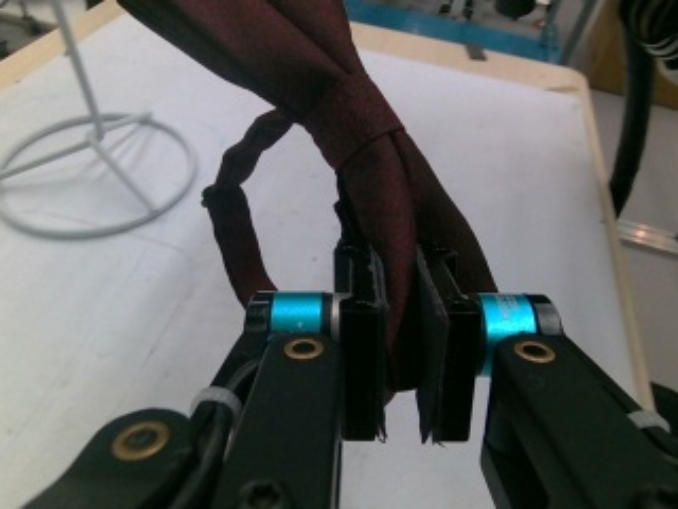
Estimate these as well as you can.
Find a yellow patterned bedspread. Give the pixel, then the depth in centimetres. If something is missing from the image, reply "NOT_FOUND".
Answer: NOT_FOUND
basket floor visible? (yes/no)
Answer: No.
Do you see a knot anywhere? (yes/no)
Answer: Yes.
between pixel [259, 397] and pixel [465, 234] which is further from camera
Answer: Pixel [465, 234].
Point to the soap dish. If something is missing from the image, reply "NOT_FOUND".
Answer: NOT_FOUND
